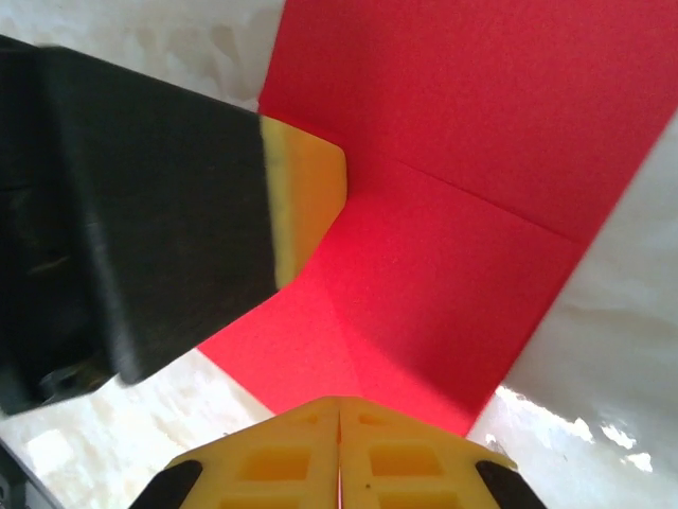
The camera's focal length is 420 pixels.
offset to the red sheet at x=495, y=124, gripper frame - 0.034 metres right, 0.059 metres up, 0.027 metres forward.
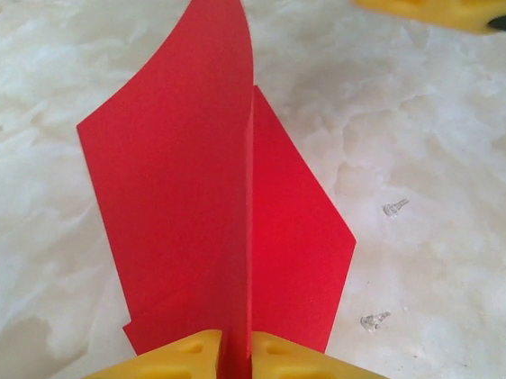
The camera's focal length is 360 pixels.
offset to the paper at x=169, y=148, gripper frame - 0.029 metres left, 0.031 metres up, 0.086 metres forward.
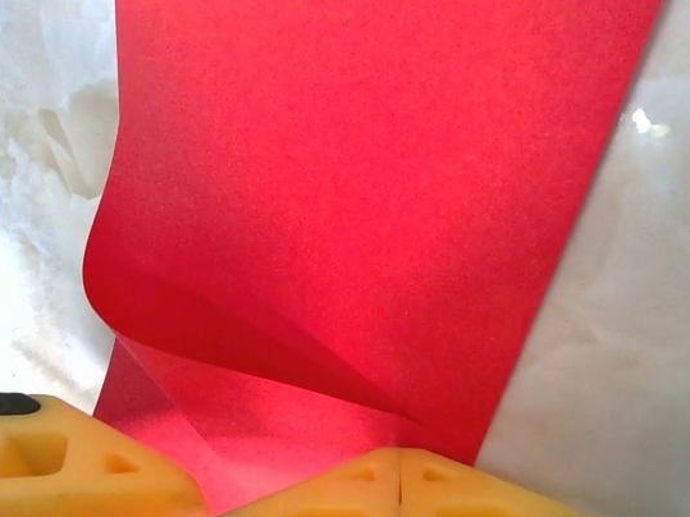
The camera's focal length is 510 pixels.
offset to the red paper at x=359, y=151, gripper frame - 0.007 metres left, 0.057 metres up, 0.009 metres forward.
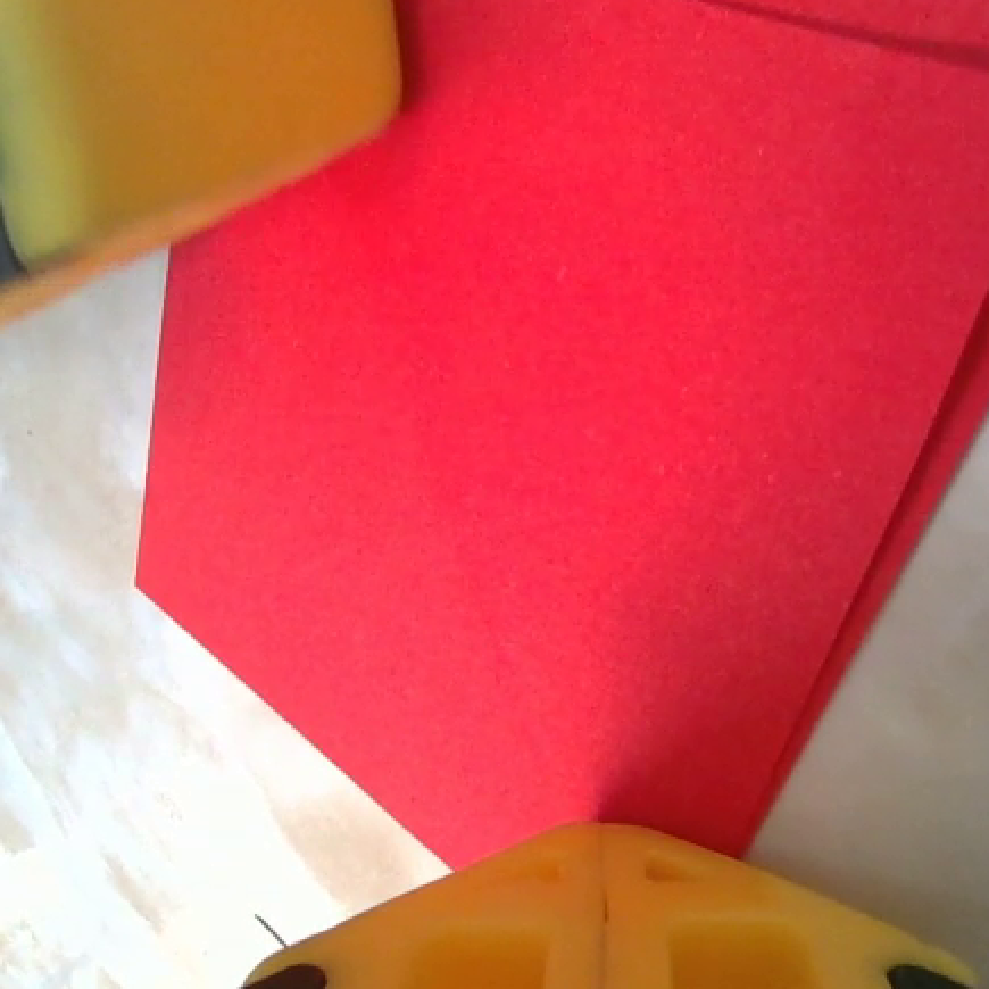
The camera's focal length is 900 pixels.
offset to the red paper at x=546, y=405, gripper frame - 0.006 metres left, 0.048 metres up, 0.008 metres forward.
